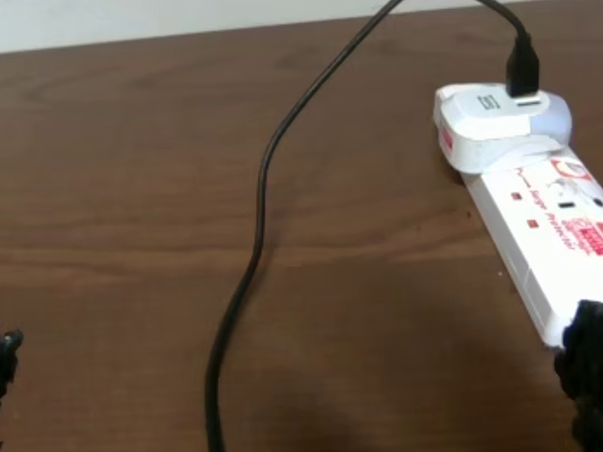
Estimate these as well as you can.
Prompt: Which way should I jog the tool to line it up with the white adapter at x=579, y=257, left or right?
Response: Right.

Prompt: From the fingertips, how far forward (along the gripper axis) is the white adapter at x=579, y=257? (in cm)
Response: About 15 cm.

